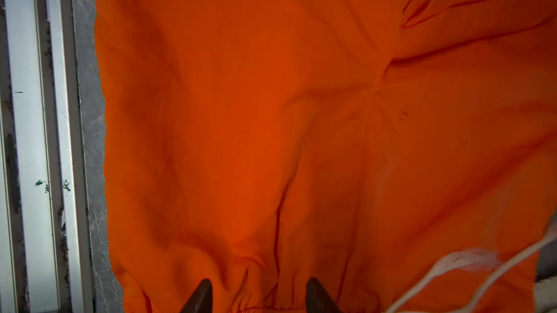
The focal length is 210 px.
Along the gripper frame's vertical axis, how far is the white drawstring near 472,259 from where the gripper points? You'd move 0.064 meters down.
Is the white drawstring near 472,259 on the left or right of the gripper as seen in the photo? For the white drawstring near 472,259, it's right.
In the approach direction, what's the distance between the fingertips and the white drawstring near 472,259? About 0.074 meters, forward only.
